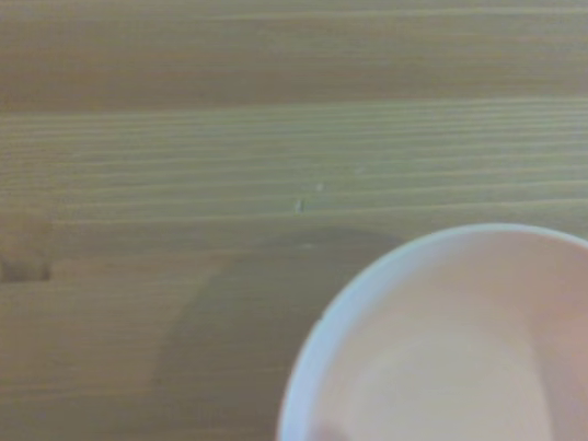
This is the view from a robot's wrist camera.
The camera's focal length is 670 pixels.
From this vantage point, how far off is the point at (x=3, y=200), in centimeters? About 22.5 centimetres.
For this image, determine the depth of the point at (x=7, y=279). In centimeters, please. About 21.8 centimetres.
How far off is the point at (x=149, y=61) from whoever took this picture, in centimeters? About 24.4 centimetres.
